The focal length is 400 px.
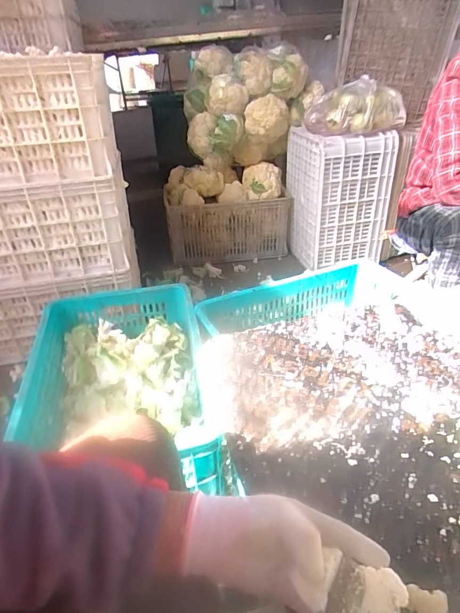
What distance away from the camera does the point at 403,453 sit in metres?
0.493

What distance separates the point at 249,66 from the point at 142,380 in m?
1.254

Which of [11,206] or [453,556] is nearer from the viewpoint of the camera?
[453,556]

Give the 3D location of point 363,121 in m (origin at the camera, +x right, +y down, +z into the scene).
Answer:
(0.454, -0.632, 1.368)

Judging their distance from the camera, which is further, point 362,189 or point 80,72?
point 362,189

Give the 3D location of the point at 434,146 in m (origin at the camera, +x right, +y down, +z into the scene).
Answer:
(0.553, -0.434, 1.085)

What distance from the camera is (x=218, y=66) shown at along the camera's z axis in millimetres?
1572

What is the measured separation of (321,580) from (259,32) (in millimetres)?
2064

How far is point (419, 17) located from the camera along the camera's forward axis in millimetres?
1339

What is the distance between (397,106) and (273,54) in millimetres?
542

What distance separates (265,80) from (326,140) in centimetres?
38.7

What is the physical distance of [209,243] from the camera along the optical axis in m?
1.761

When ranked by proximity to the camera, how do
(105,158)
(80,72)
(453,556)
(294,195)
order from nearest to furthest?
(453,556) → (80,72) → (105,158) → (294,195)

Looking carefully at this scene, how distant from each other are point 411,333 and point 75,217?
3.242 feet

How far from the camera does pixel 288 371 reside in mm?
634

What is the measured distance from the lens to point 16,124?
906 millimetres

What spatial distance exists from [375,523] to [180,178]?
154.8 centimetres

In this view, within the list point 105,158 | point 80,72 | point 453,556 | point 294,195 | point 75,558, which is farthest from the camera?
point 294,195

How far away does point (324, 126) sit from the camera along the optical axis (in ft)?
4.699

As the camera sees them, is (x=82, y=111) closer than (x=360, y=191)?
Yes

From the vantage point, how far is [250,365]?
65.2 centimetres

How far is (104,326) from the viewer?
1055 mm

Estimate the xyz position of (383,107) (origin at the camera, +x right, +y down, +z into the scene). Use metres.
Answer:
(0.528, -0.683, 1.380)
